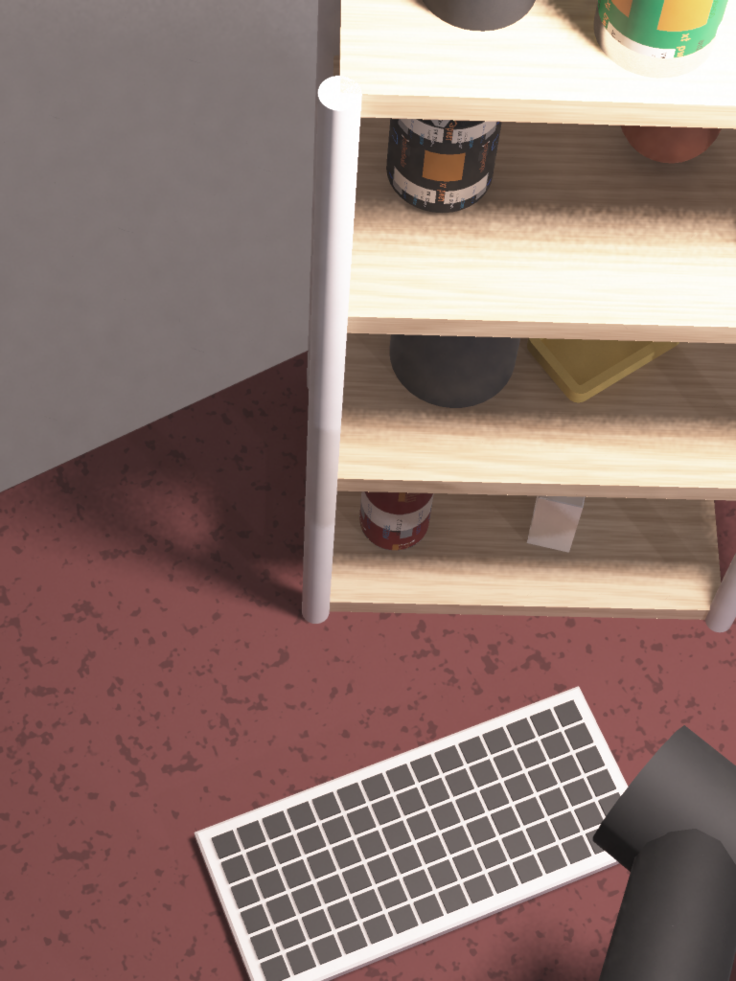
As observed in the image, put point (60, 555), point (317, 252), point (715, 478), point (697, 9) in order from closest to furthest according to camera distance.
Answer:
point (697, 9)
point (317, 252)
point (715, 478)
point (60, 555)

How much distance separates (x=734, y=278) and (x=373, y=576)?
0.441 m

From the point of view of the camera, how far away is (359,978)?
1362 millimetres

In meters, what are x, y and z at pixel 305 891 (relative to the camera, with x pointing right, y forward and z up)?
(-0.044, 1.371, -0.278)

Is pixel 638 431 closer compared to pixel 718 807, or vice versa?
pixel 718 807

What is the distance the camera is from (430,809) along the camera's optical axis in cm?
140.5

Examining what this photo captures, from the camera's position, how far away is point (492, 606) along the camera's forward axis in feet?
4.851

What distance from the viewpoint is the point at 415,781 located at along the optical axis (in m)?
1.415

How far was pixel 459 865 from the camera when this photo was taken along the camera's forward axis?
1384 mm

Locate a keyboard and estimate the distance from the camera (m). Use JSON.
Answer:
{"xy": [416, 843], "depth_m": 1.393}

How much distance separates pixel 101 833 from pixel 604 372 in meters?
0.481

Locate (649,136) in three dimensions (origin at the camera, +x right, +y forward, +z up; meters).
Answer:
(0.162, 1.139, 0.204)

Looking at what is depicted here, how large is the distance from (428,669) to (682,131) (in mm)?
497

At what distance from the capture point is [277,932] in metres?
1.360

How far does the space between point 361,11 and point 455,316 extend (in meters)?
0.213

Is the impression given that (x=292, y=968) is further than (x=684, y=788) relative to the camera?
Yes

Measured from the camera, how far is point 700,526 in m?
1.514

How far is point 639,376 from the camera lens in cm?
134.2
